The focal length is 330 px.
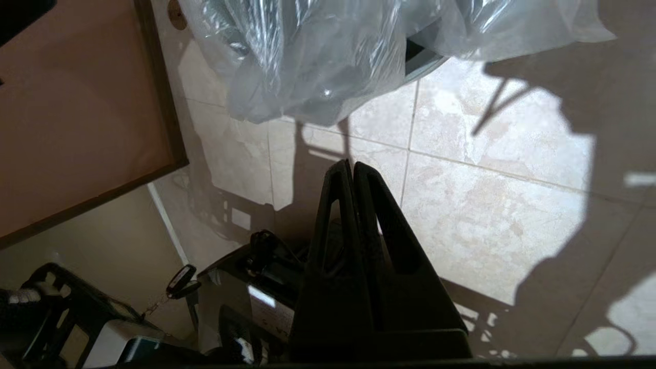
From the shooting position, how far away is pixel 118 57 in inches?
27.39

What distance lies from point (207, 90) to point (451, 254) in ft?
2.011

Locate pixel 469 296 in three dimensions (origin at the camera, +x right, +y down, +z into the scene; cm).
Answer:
(25.9, 20.4, 60.1)

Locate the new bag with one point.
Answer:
(317,61)

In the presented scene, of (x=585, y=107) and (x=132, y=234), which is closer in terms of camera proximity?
(x=585, y=107)

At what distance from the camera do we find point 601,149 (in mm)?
400

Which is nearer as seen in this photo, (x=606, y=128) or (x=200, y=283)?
(x=606, y=128)

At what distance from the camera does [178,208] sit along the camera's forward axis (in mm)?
1068

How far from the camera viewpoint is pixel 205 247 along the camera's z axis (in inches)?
42.28

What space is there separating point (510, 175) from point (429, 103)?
156mm

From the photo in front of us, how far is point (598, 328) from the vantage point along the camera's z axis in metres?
0.499

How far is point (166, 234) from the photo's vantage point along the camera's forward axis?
1.177m

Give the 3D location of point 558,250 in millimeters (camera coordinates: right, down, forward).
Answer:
(339, 96, 481)

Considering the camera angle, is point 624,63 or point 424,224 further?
point 424,224

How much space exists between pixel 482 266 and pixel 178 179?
0.839m

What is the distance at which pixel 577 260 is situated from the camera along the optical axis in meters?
0.472

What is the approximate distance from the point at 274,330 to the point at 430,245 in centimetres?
30.7

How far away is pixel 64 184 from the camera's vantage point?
691mm
